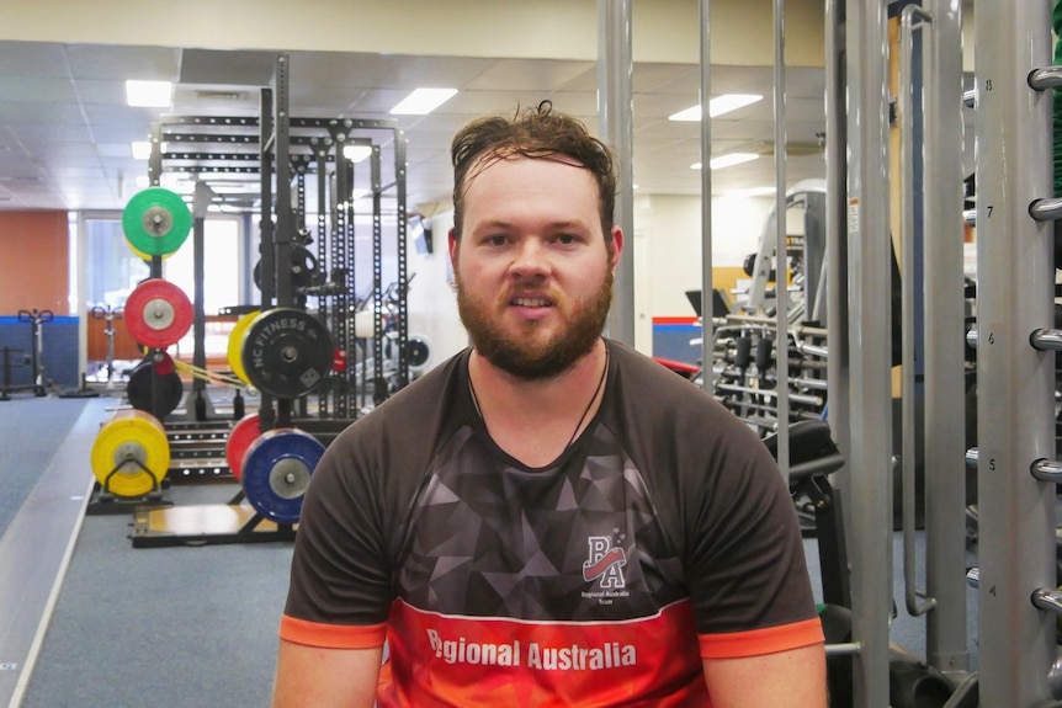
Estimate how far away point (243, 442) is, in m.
5.105
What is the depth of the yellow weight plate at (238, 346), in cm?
539.5
